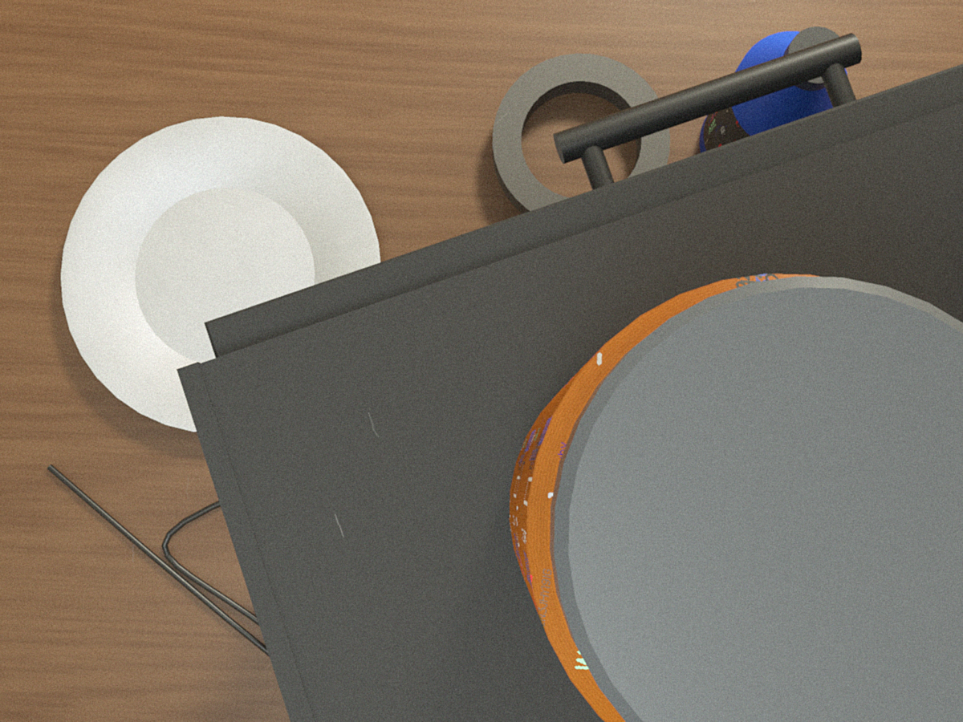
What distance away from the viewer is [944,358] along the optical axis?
0.177 m

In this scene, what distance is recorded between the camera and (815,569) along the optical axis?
175 millimetres

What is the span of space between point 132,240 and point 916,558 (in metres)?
0.665

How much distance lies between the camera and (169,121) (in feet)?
2.555

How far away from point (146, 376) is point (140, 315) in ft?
0.133

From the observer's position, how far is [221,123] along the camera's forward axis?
2.505ft

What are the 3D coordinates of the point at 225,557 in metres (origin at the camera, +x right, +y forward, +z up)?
(-0.161, 0.753, -0.124)

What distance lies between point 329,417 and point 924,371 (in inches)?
7.08

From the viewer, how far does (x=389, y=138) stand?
2.552 feet

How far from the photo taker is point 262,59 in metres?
0.783

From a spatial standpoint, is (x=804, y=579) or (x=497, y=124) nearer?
(x=804, y=579)

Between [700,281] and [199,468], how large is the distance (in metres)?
0.502

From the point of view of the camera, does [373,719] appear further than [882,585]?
Yes

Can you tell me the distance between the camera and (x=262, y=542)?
0.318 meters

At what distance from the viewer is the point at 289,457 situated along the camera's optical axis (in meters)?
0.320

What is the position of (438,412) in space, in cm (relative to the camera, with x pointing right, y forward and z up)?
(-1.2, 32.2, -1.4)

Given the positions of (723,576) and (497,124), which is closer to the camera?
(723,576)
